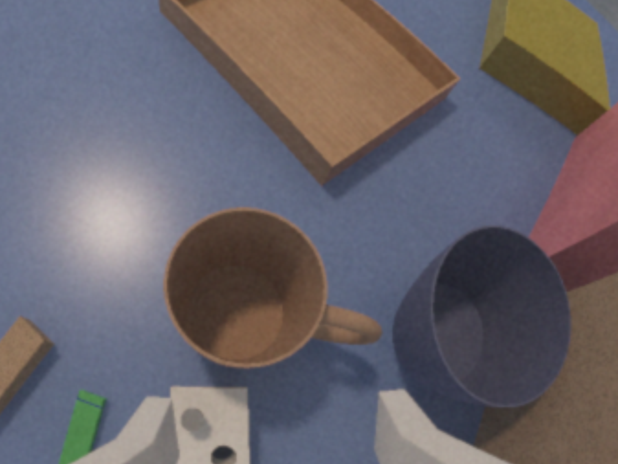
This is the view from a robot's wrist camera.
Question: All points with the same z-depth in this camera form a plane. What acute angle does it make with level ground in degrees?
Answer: 24

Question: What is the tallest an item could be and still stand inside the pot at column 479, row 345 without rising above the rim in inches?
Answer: 3.0

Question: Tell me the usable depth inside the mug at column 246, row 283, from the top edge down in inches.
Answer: 3.0

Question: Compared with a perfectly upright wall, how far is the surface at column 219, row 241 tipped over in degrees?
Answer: 5

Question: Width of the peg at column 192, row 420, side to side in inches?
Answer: 0.5

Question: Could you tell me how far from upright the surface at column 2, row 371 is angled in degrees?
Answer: 89

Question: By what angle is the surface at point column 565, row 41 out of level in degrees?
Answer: 0

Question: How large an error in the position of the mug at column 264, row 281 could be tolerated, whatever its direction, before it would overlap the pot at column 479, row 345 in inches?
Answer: 0.7

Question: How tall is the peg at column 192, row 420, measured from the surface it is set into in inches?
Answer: 0.6

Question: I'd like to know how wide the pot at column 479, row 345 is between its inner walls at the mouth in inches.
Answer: 3.9

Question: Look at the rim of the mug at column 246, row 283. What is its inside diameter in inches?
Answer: 2.8

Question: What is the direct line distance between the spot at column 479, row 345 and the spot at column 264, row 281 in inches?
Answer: 6.4

